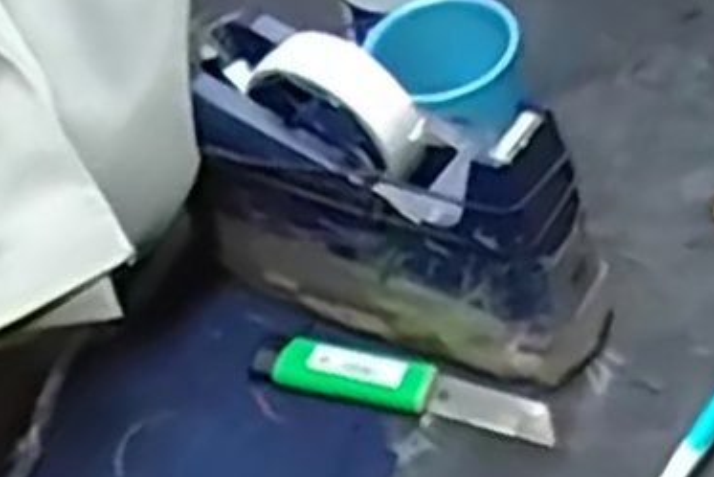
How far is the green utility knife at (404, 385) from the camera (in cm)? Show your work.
Opposite edges: (256, 354), (553, 419)
True span across the line of sight ≈ 13.1 cm
Span in pixels = √((553 - 256)² + (419 - 354)²) = 304 px
Focal length ≈ 1390 px
Distance = focal length × true span / span in pixels = 1390 × 13.1 / 304 = 59.9 cm
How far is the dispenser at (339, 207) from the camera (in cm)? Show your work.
Opposite edges: (197, 130), (607, 276)
True span across the line of sight ≈ 19.2 cm
Span in pixels = √((607 - 197)² + (276 - 130)²) = 435 px
Distance = focal length × true span / span in pixels = 1390 × 19.2 / 435 = 61.4 cm
